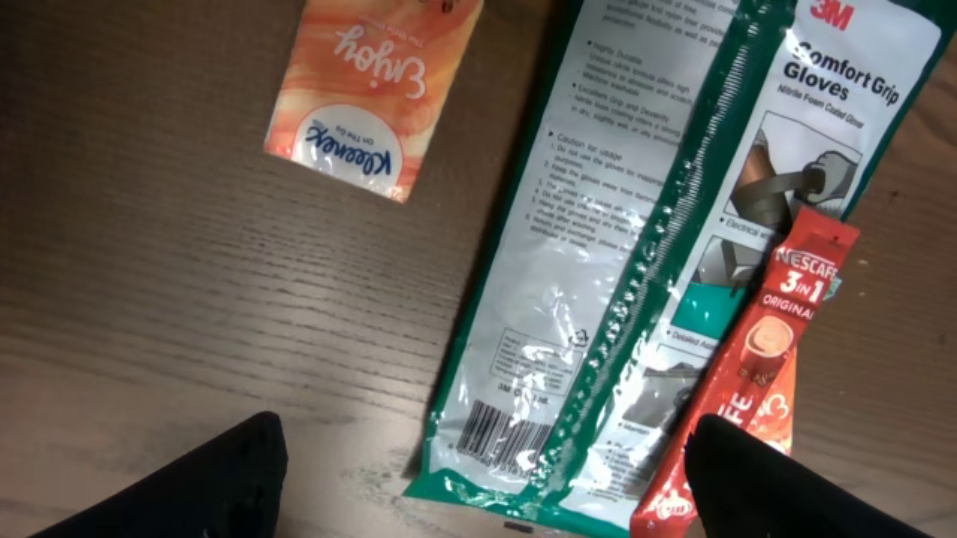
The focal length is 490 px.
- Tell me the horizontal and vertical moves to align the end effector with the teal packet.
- 5.9 centimeters right, 0.1 centimeters up.
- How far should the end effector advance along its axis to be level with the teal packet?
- 10.2 centimeters.
